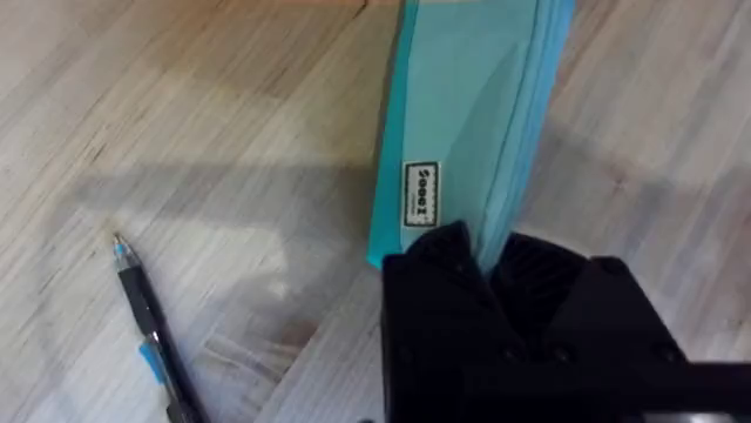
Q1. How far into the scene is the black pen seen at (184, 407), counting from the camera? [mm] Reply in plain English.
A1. Roughly 214 mm from the viewpoint.

